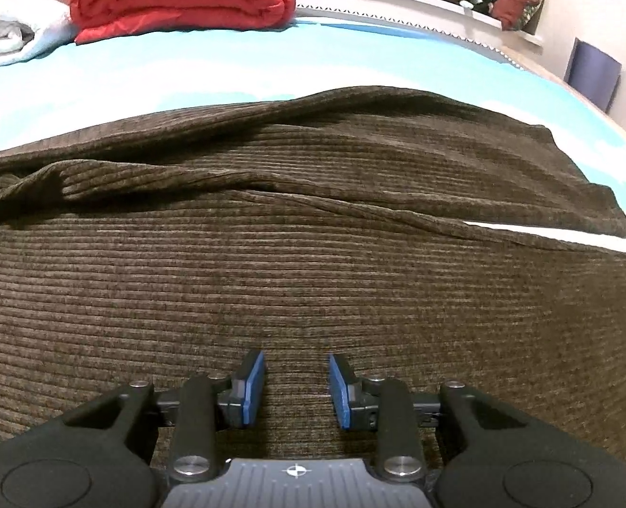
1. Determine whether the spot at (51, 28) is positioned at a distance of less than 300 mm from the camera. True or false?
false
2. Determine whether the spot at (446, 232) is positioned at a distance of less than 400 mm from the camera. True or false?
true
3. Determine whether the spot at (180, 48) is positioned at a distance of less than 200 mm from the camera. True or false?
false
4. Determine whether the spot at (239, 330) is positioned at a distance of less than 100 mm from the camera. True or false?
false
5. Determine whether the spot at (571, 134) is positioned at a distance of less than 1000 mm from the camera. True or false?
true
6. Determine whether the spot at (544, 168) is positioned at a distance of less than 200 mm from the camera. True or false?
false
